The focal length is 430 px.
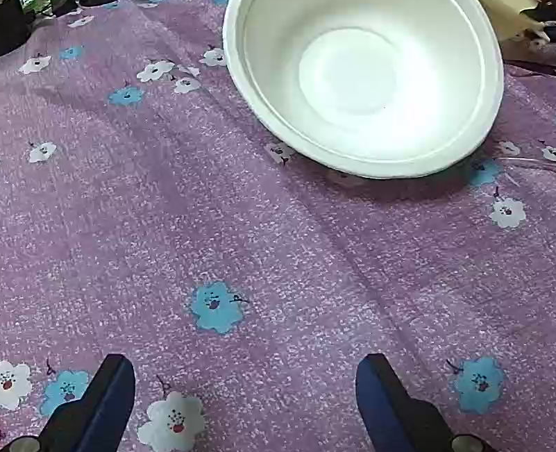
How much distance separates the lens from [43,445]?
70 mm

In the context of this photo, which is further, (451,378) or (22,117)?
(22,117)

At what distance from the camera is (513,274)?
0.186 meters

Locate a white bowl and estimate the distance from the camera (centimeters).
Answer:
(363, 56), 25.1 centimeters

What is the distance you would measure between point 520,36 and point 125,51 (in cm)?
34.9

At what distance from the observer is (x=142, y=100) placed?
261 mm

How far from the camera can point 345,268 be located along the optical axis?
182mm

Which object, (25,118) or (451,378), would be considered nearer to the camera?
(451,378)

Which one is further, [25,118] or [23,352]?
[25,118]

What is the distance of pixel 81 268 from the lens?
17.8 centimetres

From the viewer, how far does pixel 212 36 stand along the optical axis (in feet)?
1.049

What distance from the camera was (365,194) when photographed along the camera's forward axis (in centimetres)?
21.6

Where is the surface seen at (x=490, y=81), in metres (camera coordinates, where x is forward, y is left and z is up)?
(0.203, -0.116, 0.079)

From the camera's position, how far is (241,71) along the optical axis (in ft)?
0.639

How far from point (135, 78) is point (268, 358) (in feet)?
0.723

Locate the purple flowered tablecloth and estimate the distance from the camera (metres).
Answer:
(221, 226), 0.197 metres

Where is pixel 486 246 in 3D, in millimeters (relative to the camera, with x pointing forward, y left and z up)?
(196, -105, -9)

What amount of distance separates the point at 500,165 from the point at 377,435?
0.201 metres

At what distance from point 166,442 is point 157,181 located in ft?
0.431
